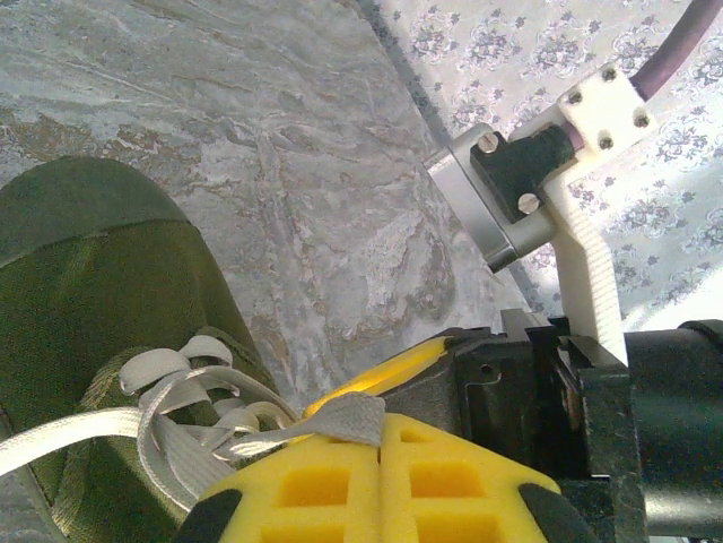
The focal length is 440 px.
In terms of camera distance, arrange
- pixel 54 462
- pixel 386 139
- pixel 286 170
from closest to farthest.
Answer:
1. pixel 54 462
2. pixel 286 170
3. pixel 386 139

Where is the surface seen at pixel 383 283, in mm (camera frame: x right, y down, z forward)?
(14, 9, 369)

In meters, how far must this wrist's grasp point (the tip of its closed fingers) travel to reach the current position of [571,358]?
0.053

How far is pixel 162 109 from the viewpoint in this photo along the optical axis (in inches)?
10.73

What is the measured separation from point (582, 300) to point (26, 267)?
0.182 meters

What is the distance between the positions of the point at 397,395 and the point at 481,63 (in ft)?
1.938

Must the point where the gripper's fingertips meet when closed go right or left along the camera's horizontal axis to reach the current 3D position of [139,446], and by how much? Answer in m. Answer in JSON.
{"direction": "left", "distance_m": 0.065}

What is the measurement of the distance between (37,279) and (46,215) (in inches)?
1.03

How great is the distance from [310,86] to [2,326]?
328mm

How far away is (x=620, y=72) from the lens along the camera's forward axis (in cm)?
10.5

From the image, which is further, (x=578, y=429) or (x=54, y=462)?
(x=54, y=462)

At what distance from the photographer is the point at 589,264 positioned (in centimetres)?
11.0

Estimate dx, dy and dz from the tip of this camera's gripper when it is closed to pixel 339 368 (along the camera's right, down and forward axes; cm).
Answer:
(-2.0, 2.9, 20.2)

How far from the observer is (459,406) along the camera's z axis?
11.8 cm

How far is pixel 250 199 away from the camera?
0.972 feet

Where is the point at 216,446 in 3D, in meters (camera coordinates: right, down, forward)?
(-0.045, 0.052, 0.132)

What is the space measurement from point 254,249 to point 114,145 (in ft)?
0.315

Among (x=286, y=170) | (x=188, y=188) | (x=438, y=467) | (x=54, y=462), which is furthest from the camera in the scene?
(x=286, y=170)

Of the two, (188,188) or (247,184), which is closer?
(188,188)

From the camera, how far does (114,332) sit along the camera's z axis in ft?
0.539

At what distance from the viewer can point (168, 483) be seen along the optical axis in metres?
0.120

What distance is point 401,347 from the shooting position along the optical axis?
35.3 cm

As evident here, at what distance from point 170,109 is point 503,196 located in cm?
24.0

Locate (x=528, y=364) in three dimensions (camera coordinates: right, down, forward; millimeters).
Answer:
(42, 24, 114)

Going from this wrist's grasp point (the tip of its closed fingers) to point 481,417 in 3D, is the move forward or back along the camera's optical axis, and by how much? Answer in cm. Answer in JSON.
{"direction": "forward", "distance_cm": 2.5}

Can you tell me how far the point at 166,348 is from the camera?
0.155 meters

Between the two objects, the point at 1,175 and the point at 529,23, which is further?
the point at 529,23
